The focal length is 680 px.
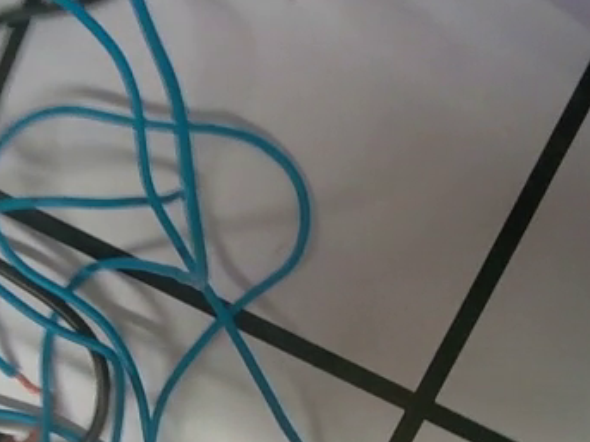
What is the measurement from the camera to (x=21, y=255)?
129mm

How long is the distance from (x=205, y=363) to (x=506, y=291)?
5.8cm

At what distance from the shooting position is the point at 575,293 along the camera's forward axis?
128 millimetres

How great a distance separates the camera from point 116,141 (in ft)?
0.422

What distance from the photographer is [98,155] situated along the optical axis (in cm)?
12.9

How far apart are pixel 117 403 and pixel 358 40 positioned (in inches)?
3.24

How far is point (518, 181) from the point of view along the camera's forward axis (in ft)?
0.419

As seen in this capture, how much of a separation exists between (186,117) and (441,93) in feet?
0.153

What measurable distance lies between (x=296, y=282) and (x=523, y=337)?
0.141 feet

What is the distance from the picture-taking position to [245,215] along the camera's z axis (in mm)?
128

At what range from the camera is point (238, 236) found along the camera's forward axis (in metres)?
0.129

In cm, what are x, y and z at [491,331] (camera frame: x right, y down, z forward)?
(3.6, 2.1, 12.8)

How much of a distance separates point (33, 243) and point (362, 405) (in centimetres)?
7.1

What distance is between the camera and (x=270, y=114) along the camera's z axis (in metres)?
0.128

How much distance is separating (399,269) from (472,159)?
0.93 inches

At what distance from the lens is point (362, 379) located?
0.129 m

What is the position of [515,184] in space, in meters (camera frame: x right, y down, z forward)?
(0.039, -0.006, 0.128)

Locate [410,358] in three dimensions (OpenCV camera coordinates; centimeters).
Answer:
(2.1, 2.6, 12.8)
